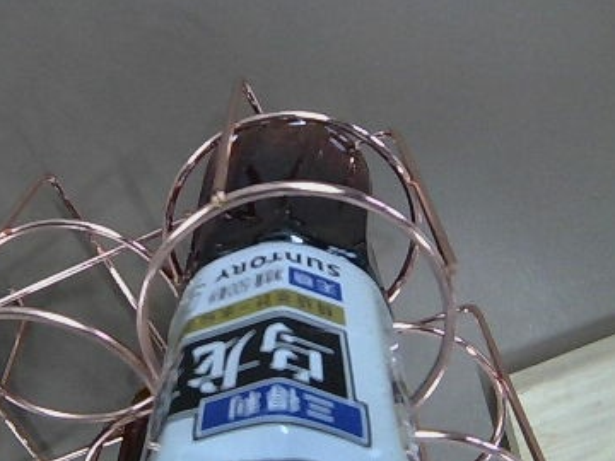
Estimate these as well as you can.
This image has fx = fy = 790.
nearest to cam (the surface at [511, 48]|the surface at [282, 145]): The surface at [282, 145].
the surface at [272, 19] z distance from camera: 32.9 cm.
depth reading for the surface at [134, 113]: 33.1 cm.
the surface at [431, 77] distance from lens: 35.1 cm.
